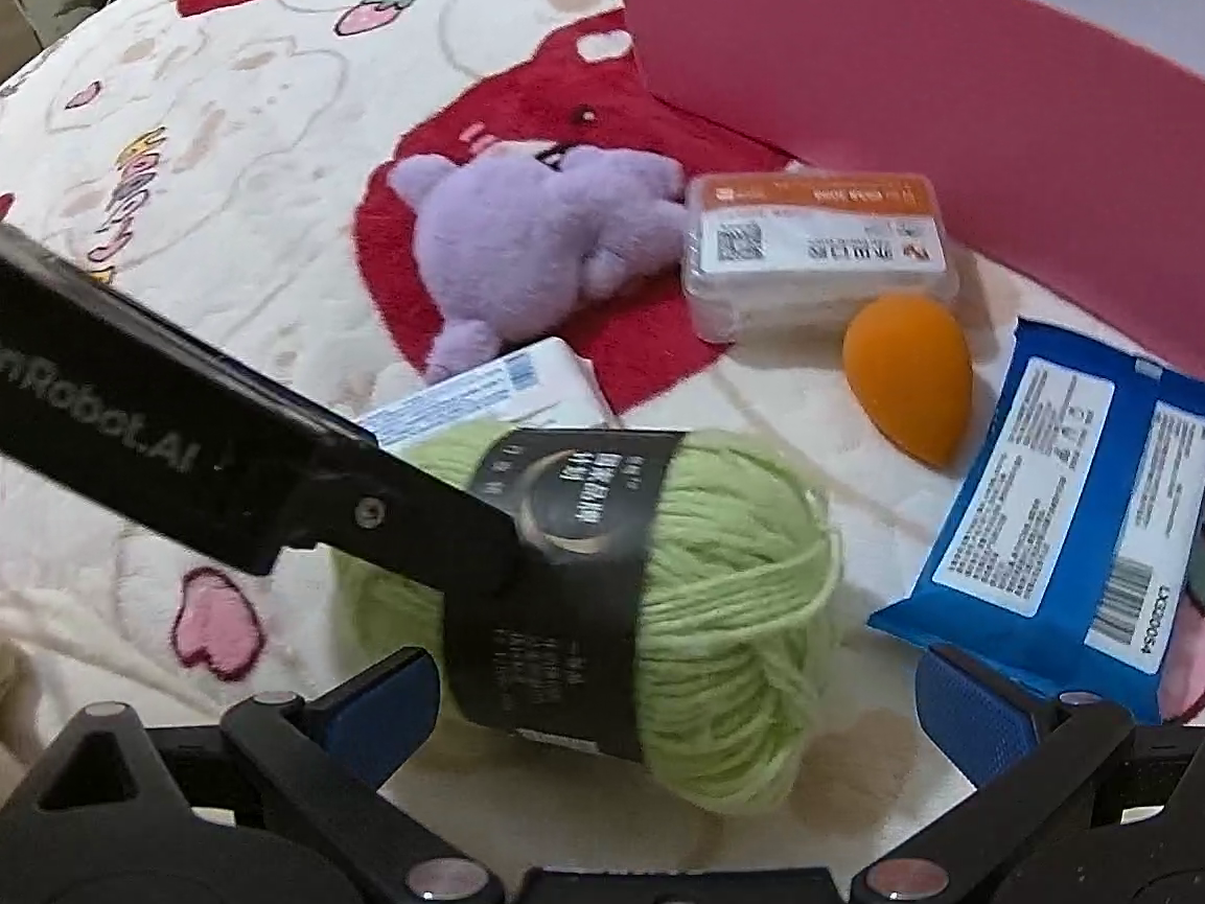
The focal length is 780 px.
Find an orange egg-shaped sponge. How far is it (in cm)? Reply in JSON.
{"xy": [906, 355], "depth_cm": 21.9}
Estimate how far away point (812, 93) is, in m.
0.26
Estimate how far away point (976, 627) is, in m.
0.18
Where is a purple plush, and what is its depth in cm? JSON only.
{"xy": [517, 242], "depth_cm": 25.2}
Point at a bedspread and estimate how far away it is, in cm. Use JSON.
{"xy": [204, 143], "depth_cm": 38.0}
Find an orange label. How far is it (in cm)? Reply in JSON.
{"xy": [877, 195], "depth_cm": 24.8}
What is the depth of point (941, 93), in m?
0.22
